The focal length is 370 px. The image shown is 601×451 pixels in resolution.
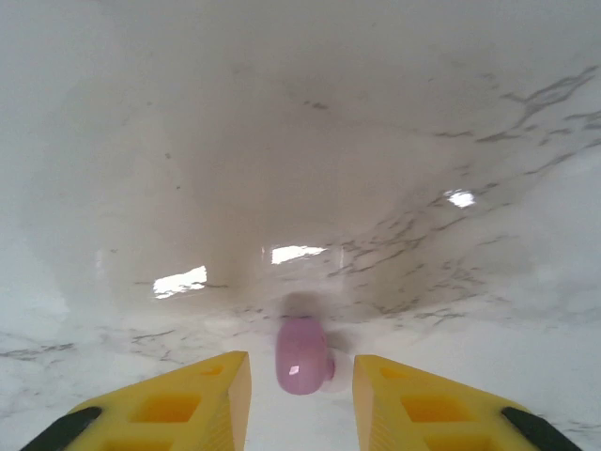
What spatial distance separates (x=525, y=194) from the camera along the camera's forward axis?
0.087 meters

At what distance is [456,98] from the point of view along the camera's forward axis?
76 millimetres

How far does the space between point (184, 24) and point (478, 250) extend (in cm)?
8.5

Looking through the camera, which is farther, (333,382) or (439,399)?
(333,382)

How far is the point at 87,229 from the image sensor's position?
0.300ft

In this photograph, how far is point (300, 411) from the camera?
12.4cm

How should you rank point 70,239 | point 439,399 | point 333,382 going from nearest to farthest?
point 439,399 < point 70,239 < point 333,382

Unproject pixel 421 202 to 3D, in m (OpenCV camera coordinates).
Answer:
(0.028, -0.005, 0.088)

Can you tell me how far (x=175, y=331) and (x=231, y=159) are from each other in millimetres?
56

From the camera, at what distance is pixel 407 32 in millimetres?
71

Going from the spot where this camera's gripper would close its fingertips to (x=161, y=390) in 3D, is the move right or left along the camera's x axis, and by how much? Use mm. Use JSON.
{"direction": "left", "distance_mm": 28}

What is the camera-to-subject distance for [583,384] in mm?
118

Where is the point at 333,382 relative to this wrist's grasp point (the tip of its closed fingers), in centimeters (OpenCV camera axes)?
(0.9, 1.5, 2.4)

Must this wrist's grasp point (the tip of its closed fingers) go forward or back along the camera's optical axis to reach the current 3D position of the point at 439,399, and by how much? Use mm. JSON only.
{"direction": "back", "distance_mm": 24}

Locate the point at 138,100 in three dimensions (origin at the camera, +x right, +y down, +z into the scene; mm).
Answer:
(-34, -26, 77)

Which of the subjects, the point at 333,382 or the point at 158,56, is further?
the point at 333,382

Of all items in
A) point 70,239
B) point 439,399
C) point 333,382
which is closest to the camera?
point 439,399

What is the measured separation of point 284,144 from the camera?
81 millimetres

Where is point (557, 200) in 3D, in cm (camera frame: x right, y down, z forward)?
(6.1, -0.6, 8.7)

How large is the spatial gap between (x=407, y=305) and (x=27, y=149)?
0.333ft

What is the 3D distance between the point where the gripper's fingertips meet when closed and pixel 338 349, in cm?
2.0

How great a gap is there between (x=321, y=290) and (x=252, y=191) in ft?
0.111

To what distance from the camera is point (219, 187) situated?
8.6 cm

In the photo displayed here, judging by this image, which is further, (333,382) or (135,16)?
(333,382)

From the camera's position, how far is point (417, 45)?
2.83 inches

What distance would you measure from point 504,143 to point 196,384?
0.083 metres

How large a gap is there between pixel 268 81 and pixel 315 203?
29 mm
